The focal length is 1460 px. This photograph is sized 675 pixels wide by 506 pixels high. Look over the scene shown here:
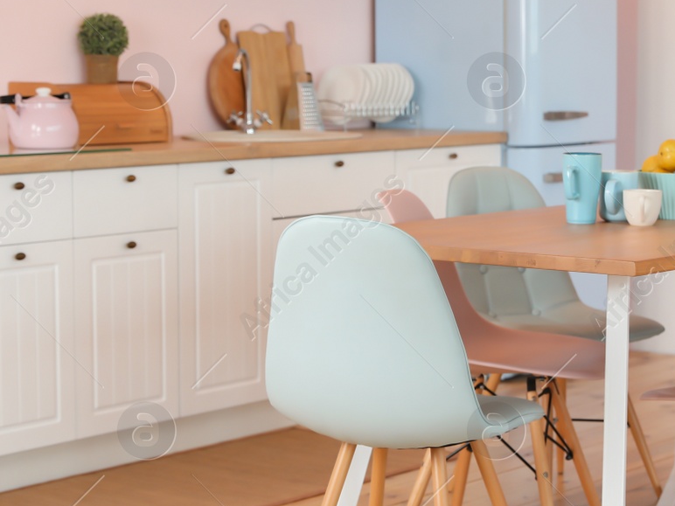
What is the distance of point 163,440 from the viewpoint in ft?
13.7

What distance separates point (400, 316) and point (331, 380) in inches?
6.9

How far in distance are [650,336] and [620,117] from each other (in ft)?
8.16

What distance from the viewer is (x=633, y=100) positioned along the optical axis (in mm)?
5839

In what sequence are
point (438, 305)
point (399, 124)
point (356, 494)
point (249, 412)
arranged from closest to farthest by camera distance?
point (438, 305), point (356, 494), point (249, 412), point (399, 124)

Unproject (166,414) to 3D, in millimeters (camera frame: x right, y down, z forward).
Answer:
(-478, 452, 4088)

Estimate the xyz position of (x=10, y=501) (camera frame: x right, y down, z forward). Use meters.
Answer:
(-0.83, 0.63, 3.72)

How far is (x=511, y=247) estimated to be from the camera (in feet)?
8.71

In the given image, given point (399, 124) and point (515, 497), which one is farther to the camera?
point (399, 124)

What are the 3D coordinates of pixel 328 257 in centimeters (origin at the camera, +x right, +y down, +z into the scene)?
(-2, 1, 243)

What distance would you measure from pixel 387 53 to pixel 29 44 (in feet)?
5.39

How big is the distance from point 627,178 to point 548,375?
0.45m

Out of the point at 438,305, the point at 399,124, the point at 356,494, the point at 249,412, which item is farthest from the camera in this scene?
the point at 399,124

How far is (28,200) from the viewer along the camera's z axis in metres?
3.69

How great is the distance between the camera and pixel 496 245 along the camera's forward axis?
270 cm

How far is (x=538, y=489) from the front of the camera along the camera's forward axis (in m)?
3.50

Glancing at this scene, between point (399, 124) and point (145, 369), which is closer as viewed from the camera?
point (145, 369)

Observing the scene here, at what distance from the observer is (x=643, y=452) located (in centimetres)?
369

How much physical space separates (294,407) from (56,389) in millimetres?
1395

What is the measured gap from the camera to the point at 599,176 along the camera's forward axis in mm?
3098

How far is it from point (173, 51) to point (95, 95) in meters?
0.52

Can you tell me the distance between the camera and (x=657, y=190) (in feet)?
10.2

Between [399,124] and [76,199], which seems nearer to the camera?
[76,199]
